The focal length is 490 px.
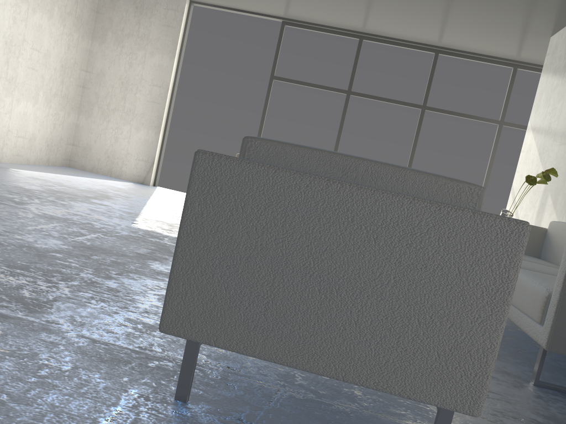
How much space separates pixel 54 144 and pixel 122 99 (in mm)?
1054

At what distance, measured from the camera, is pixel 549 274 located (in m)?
2.43

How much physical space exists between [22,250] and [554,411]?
2167 millimetres

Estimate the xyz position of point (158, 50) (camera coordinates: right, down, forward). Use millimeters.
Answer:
(-1625, -2118, 6420)

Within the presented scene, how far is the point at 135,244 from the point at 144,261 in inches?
14.9

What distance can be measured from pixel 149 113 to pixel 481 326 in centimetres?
607

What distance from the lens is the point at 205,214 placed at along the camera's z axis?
1.11m

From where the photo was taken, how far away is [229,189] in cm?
110

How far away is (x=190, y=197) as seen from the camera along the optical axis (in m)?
1.11

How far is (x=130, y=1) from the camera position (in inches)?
253

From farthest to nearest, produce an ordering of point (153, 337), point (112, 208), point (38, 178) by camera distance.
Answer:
point (38, 178) → point (112, 208) → point (153, 337)

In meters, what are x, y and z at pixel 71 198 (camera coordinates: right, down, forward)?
(-1.70, -0.11, 3.95)

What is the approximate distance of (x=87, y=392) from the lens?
3.65 feet

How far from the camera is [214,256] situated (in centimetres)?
111

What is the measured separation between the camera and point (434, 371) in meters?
1.06

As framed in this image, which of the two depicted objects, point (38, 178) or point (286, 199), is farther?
point (38, 178)

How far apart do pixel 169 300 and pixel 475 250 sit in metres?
0.69

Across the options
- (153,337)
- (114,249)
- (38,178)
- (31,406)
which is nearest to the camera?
(31,406)

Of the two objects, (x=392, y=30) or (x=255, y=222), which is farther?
(x=392, y=30)

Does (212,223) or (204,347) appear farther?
(204,347)

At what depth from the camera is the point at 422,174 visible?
1.11 metres

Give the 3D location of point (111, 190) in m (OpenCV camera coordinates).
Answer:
(-1.77, -0.22, 5.08)

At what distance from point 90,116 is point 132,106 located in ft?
1.99
